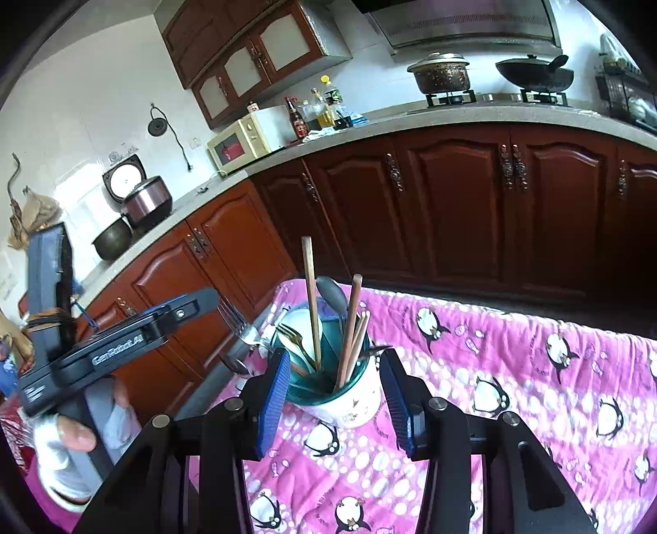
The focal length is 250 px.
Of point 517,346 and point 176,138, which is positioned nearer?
point 517,346

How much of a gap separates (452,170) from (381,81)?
0.77 meters

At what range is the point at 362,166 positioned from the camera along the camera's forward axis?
86.7 centimetres

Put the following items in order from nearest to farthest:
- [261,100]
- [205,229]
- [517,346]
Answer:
[517,346] < [205,229] < [261,100]

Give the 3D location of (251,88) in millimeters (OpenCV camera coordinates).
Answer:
(-459, -1177, 1060)

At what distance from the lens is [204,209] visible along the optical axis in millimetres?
1041

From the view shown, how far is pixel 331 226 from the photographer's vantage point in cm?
116.6

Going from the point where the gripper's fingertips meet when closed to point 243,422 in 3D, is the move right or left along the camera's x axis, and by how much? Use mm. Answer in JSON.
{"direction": "left", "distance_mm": 28}

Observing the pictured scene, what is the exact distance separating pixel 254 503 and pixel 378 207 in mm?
996

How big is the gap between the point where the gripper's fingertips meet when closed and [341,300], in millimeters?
148

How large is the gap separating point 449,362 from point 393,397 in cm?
26.1

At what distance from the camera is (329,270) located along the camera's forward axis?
1.40 metres

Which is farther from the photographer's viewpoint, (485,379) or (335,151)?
(335,151)

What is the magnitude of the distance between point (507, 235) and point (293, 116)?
1.17 meters

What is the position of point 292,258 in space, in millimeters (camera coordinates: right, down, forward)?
(-230, -198, 1506)

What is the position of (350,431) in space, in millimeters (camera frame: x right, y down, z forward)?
(25, 186, 303)

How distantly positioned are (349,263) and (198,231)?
762mm

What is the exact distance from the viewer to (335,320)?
0.31 m

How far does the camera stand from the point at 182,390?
3.437ft

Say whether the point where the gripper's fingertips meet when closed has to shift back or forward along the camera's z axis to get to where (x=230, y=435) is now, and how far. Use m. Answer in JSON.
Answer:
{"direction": "back", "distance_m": 0.070}

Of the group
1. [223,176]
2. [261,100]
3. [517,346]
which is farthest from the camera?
[223,176]

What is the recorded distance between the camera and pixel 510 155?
54.2 cm

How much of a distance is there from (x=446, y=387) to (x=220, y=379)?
1.24 metres

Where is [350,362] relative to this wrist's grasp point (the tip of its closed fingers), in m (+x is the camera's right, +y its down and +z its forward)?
(0.015, 0.025, 0.088)

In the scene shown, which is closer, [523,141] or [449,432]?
[449,432]

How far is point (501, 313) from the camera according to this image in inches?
11.19

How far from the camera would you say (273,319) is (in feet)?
1.70
